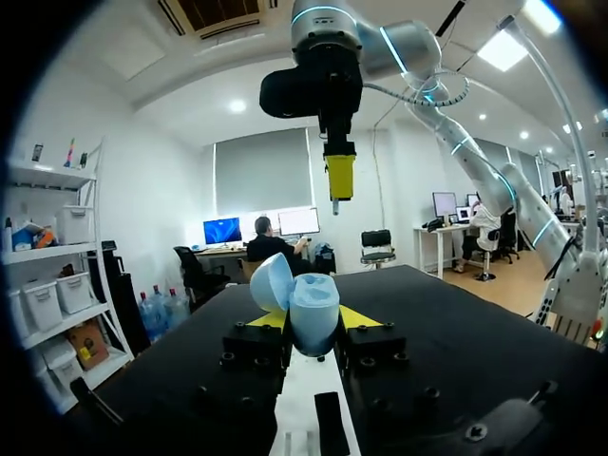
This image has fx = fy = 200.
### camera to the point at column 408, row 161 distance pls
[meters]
Roughly 2.620 meters.

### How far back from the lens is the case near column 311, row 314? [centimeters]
Roughly 9.0 centimeters.

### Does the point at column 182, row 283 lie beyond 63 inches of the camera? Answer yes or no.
Yes.

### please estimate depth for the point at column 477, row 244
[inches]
Roughly 73.6 inches.

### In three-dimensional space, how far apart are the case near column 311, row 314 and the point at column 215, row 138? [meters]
Roughly 3.432 meters.

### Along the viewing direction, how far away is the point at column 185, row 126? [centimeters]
Roughly 207.7 centimeters.

